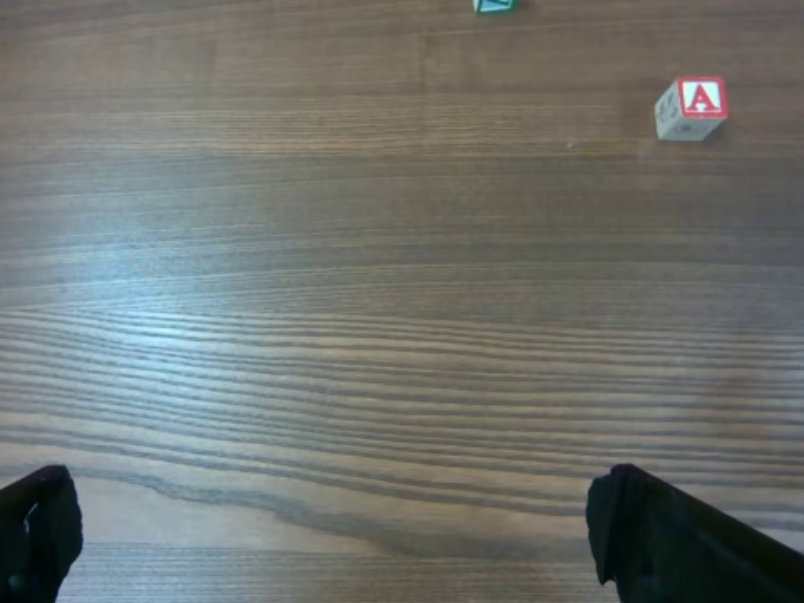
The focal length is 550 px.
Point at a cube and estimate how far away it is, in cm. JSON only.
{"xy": [694, 103], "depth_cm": 34.8}
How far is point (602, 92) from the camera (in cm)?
39.1
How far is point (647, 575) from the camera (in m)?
0.08
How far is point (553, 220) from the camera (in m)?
0.37
